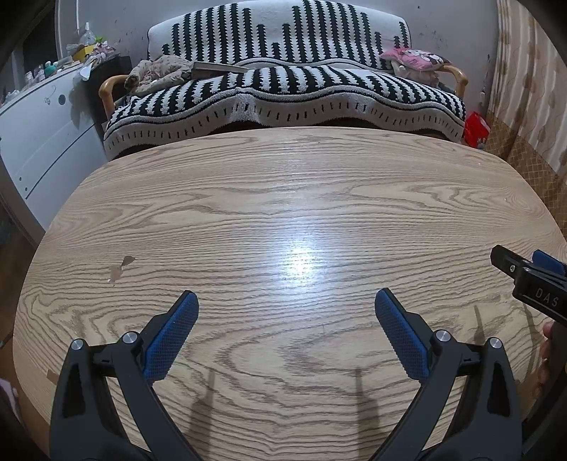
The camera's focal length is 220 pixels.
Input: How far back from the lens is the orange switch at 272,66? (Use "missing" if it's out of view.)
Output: missing
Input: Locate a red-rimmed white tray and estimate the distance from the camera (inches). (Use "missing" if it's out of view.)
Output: missing
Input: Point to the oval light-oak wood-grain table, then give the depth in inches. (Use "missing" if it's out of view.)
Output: 283,199, 9.9 inches
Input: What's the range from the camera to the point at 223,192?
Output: I'd estimate 10.4 inches.
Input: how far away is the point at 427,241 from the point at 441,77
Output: Around 47.6 inches.
